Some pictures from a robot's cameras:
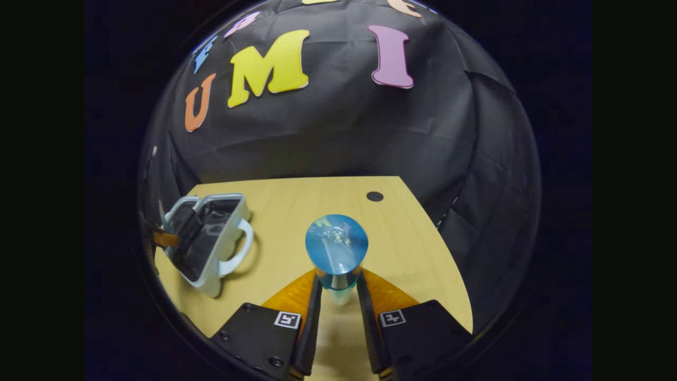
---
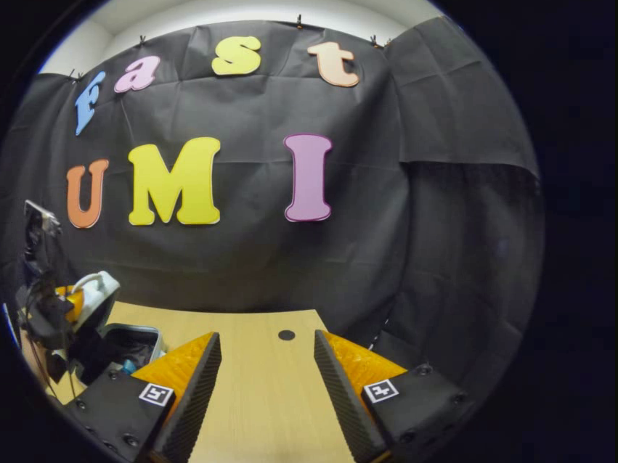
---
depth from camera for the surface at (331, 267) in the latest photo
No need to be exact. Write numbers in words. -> Thirty-four inches.
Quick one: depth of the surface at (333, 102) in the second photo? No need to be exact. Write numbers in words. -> Twenty-nine inches.
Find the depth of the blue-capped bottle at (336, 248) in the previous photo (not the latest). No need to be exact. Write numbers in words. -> Three inches.
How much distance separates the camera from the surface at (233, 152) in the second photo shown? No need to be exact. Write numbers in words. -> Twenty-eight inches.
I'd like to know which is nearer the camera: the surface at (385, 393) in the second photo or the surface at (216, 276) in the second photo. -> The surface at (385, 393) in the second photo.
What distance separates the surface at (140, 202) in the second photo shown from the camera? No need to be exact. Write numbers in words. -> Twenty-six inches.
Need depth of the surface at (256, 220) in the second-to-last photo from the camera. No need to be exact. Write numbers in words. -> Nineteen inches.
